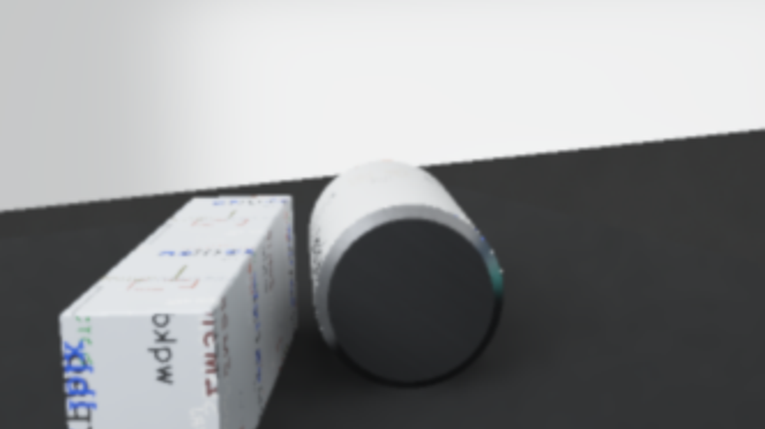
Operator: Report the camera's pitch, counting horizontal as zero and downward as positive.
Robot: About 10 degrees.
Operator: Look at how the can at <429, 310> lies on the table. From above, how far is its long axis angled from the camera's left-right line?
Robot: About 86 degrees.
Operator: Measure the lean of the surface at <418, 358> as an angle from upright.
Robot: About 0 degrees.
